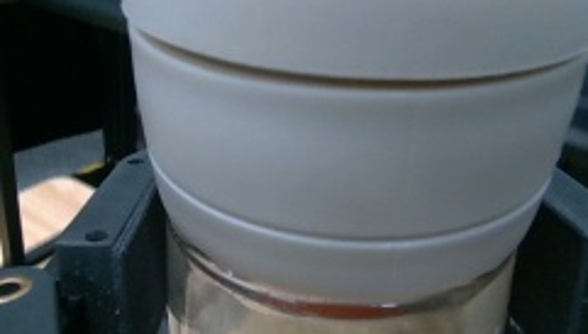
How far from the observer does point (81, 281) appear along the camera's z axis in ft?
0.23

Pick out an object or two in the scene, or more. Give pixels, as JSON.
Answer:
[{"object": "jar", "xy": [362, 127]}]

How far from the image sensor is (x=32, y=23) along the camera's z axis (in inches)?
56.25

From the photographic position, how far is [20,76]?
4.781 feet

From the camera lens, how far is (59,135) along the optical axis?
1.64m

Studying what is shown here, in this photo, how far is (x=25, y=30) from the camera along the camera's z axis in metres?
1.42
